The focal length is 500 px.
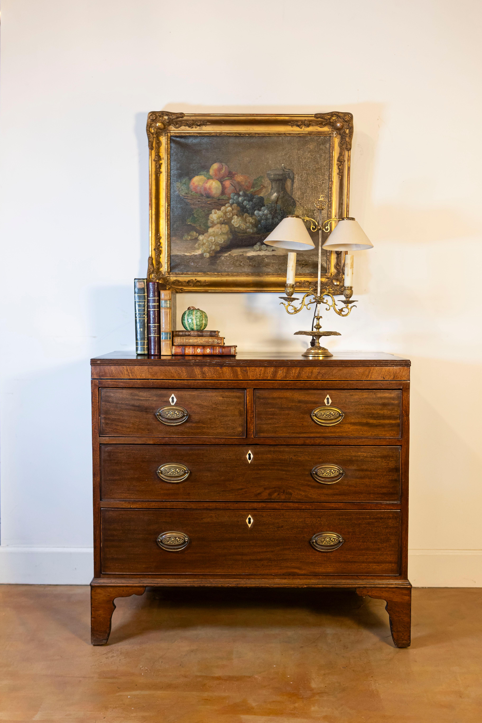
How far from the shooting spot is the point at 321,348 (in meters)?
2.18

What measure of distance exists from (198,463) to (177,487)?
128 millimetres

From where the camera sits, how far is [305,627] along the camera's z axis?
2.13m

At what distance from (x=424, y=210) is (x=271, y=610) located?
2.02 meters

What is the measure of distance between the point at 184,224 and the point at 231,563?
156cm

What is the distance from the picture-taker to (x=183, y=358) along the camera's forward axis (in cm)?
202

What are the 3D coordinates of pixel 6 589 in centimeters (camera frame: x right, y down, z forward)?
(-116, 113, 249)

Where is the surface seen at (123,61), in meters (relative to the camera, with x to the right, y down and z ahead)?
(-0.57, -1.46, 2.44)

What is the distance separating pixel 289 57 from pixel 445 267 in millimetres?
1270

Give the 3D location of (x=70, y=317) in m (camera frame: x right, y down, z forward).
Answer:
(-0.86, -0.22, 2.54)

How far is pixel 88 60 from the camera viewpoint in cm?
245

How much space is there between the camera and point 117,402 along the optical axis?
195cm

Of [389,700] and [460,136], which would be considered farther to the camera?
[460,136]

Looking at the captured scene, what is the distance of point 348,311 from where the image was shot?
2.40 meters

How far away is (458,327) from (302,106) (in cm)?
132

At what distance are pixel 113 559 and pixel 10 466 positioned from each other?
93cm

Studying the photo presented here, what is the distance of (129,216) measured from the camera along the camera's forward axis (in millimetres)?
2494

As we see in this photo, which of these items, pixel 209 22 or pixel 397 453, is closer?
pixel 397 453

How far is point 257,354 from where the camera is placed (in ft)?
7.65

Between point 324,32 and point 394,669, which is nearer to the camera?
point 394,669

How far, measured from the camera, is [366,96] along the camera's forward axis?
7.98 feet
